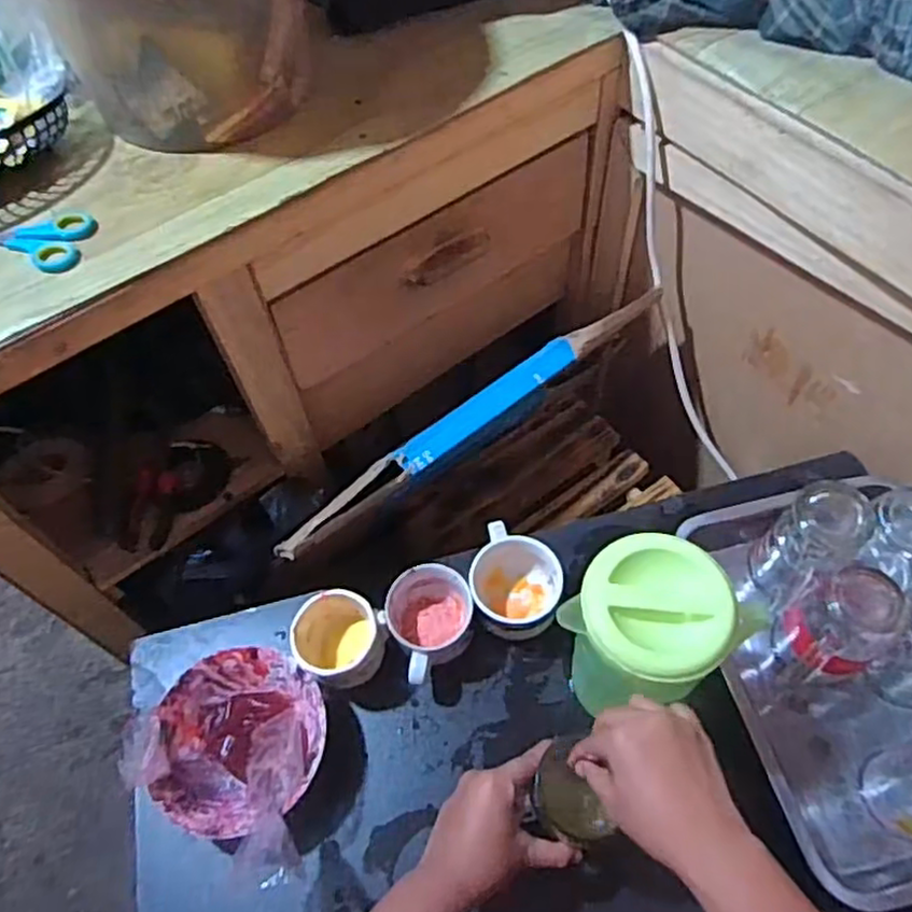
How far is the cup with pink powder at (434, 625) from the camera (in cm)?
68.9
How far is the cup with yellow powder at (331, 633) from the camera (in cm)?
67.5
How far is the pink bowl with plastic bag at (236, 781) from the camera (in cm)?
62.8
